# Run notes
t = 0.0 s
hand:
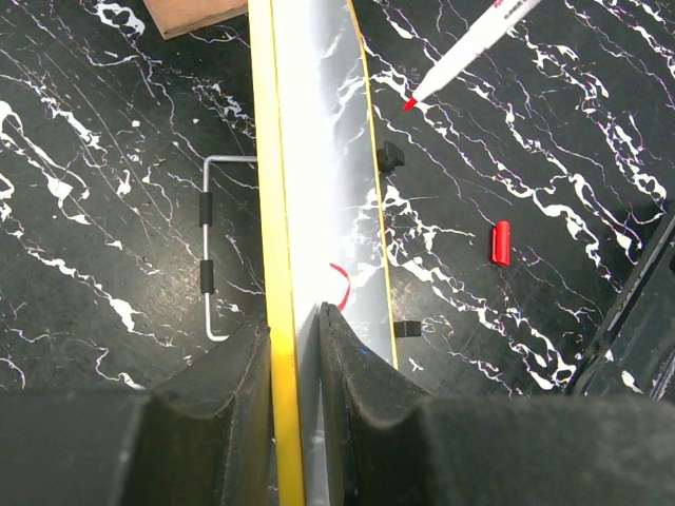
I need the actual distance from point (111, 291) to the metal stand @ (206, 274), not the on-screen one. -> 0.073 metres
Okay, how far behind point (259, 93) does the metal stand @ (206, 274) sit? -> 0.237 metres
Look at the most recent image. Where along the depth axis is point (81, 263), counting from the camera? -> 0.336 metres
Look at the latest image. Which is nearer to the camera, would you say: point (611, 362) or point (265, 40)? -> Point (265, 40)
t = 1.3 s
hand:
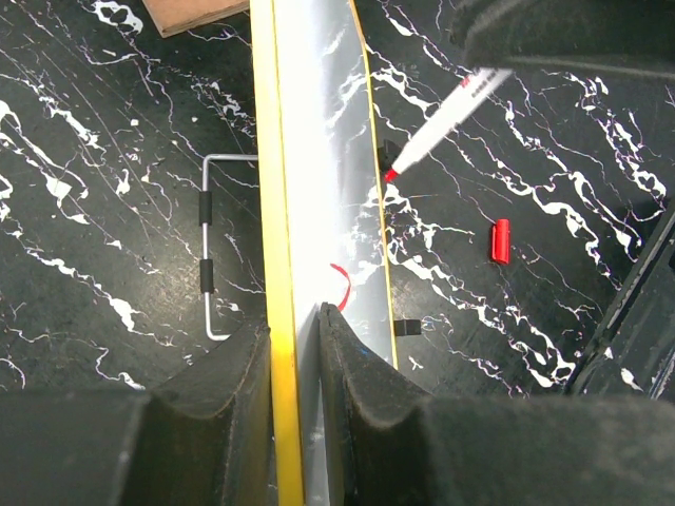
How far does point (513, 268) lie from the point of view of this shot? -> 0.446 metres
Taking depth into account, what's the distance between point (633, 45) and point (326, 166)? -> 0.105 metres
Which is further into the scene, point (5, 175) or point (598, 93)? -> Point (598, 93)
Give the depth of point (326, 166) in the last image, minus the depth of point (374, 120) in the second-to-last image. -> -0.258 metres
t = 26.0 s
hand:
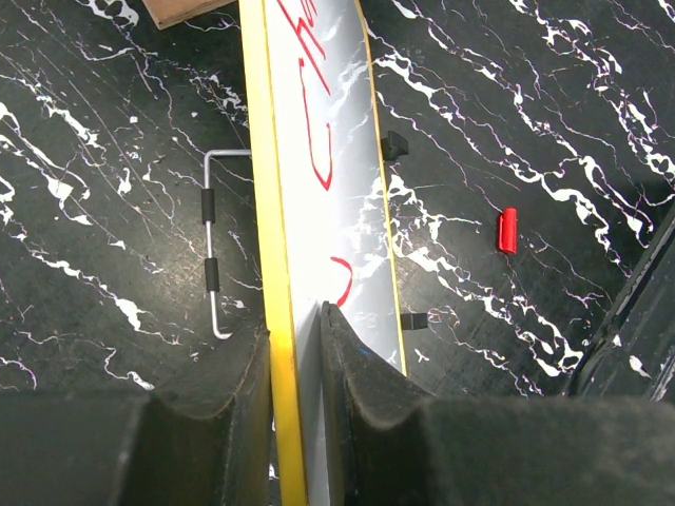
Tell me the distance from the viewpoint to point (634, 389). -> 0.457 metres
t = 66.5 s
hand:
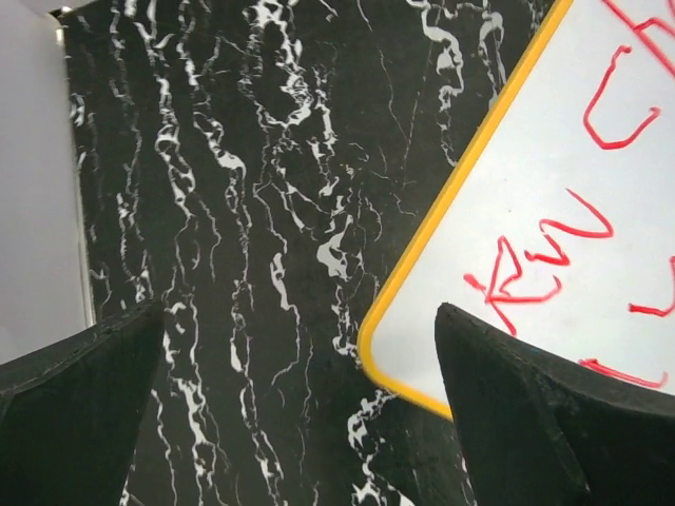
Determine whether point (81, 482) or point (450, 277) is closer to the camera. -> Point (81, 482)
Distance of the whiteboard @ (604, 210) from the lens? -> 0.247 metres
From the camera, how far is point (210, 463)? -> 0.411 metres
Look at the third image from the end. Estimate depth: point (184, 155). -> 0.372 metres
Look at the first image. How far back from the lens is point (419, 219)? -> 0.426 metres
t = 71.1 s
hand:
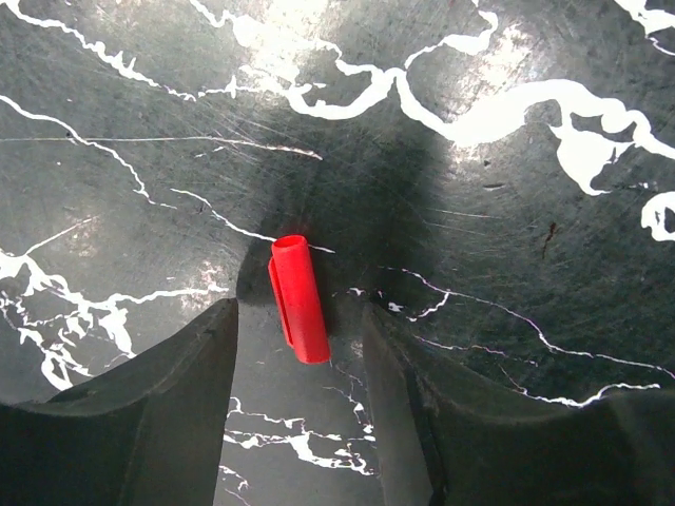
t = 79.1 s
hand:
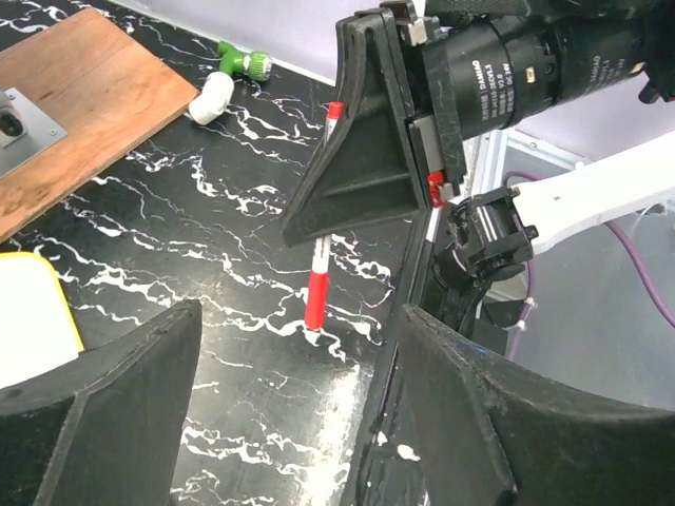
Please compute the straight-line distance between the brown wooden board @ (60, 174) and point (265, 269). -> 0.264 metres
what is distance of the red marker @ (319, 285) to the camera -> 0.286 metres
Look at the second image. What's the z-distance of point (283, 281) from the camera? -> 0.116 metres
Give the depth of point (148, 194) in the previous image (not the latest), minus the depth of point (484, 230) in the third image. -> -0.294 metres
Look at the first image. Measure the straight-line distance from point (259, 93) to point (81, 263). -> 0.282 metres
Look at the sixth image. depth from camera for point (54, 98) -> 0.549 metres
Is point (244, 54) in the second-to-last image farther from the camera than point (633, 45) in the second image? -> No
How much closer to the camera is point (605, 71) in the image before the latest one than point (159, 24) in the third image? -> 0.249 metres
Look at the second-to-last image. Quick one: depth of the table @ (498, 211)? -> 0.135 metres
